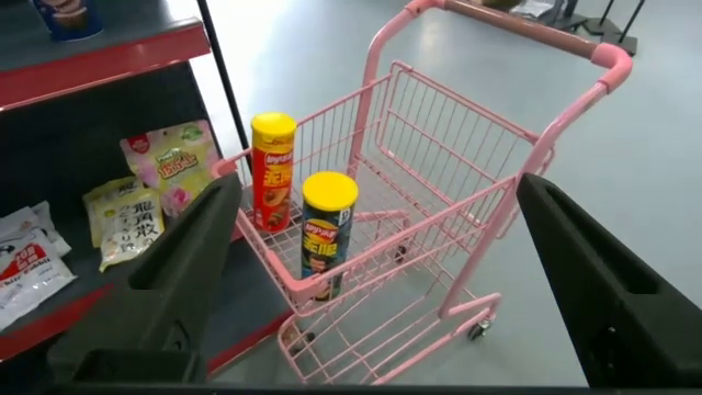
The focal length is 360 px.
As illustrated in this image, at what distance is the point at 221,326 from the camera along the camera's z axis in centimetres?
102.7

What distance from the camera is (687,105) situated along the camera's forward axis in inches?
74.96

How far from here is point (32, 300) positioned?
2.249ft

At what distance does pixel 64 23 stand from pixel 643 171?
78.83 inches

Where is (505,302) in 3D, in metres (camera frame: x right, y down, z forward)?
(0.513, 0.314, 1.163)

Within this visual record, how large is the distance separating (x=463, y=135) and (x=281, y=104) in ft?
3.426

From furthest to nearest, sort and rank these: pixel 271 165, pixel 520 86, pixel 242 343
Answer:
pixel 520 86, pixel 242 343, pixel 271 165

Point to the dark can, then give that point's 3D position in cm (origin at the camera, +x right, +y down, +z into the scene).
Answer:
(327,229), at (-2.2, 3.1, 43.9)

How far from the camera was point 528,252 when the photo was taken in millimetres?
1281

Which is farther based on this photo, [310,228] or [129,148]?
[129,148]

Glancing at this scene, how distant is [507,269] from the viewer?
1.241m

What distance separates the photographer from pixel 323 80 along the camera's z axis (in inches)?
89.02

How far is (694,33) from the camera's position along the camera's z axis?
2507 mm

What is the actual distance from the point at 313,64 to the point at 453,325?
1.914m

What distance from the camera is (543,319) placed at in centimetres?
112.5

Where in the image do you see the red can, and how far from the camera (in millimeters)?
[272, 170], 567 millimeters

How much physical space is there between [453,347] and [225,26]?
2757 millimetres

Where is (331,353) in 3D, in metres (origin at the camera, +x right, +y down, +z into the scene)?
(-0.040, 0.432, 1.052)

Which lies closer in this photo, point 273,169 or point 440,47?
point 273,169
